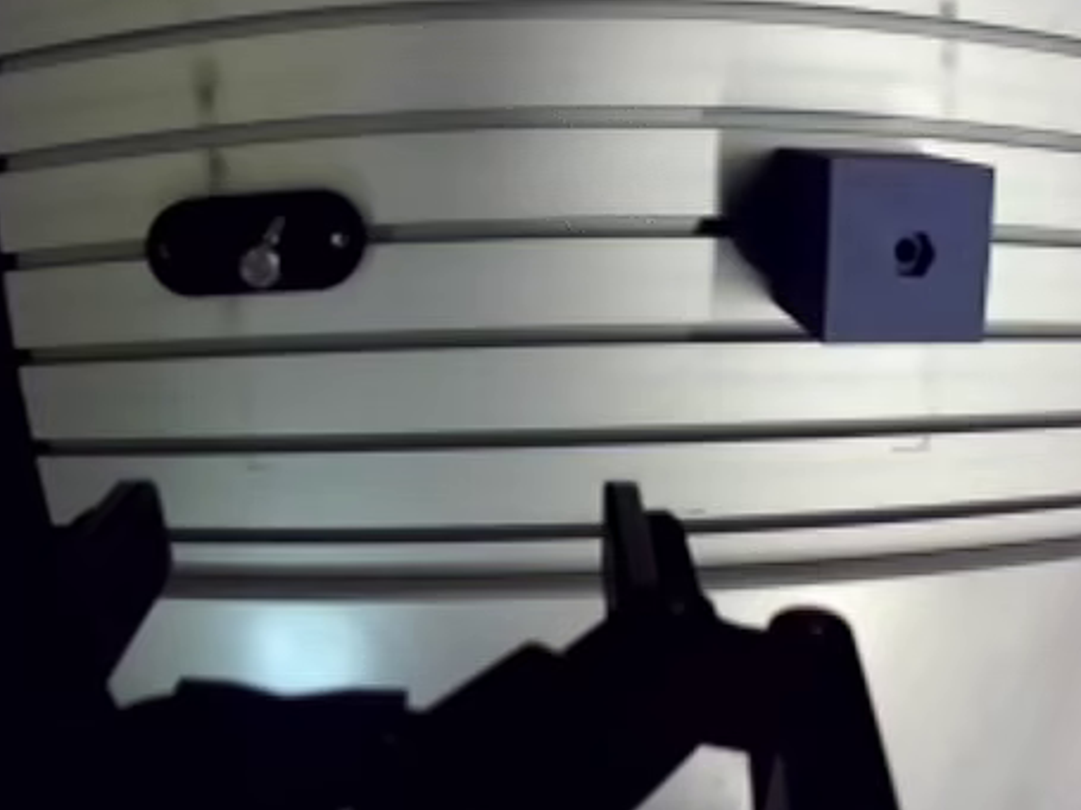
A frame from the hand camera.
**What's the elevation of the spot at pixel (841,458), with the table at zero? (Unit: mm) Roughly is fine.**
0 millimeters

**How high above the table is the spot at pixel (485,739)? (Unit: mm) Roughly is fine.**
331 millimeters

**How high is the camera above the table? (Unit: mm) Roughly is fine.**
408 millimeters

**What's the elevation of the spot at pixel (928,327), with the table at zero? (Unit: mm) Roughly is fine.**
70 millimeters

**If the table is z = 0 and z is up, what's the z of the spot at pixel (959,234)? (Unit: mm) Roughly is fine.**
70 millimeters

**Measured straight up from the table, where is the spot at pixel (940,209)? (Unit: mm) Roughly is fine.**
70 millimeters

